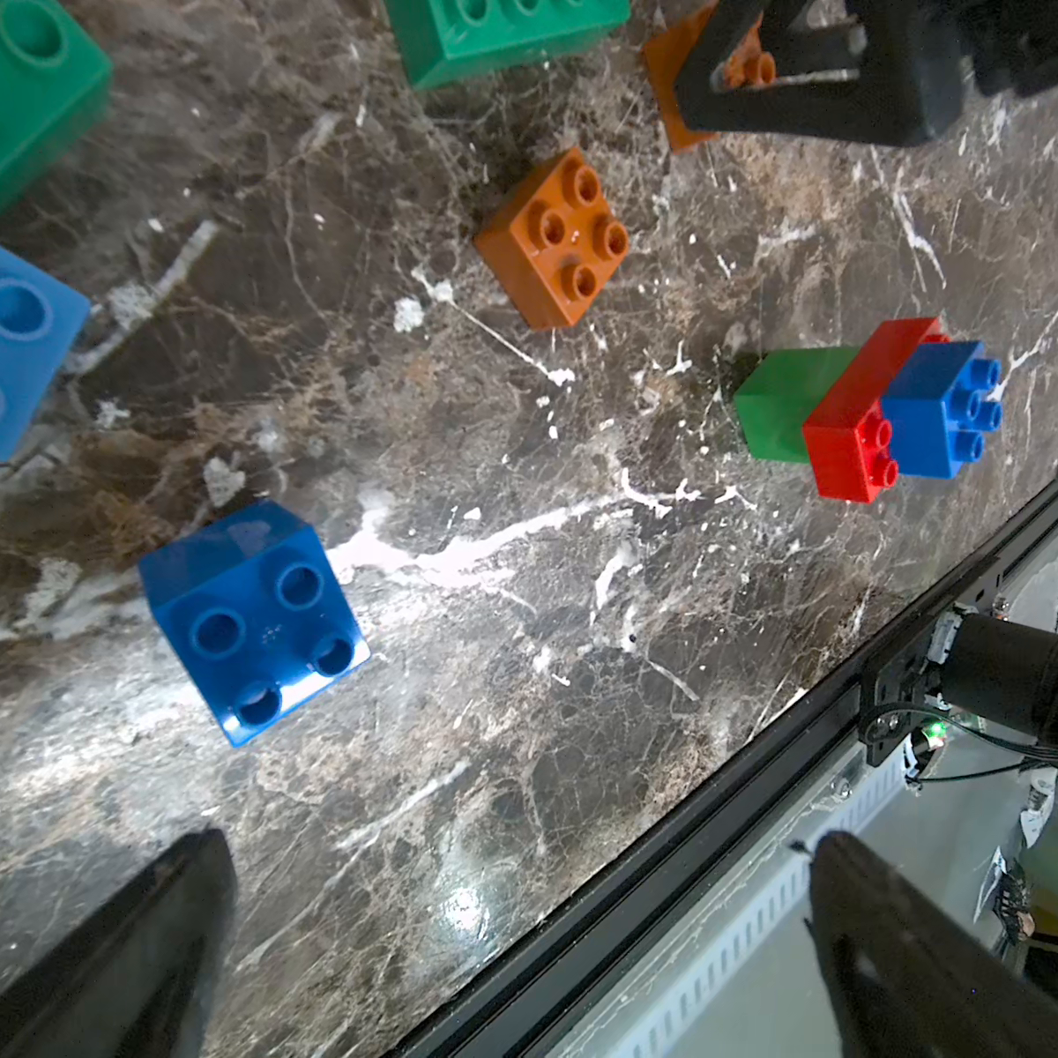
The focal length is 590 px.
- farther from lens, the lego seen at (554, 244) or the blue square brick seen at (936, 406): the blue square brick
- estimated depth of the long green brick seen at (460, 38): 13.8 cm
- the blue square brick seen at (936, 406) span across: 4.0 cm
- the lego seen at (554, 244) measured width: 3.7 cm
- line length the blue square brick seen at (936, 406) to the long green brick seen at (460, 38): 17.3 cm
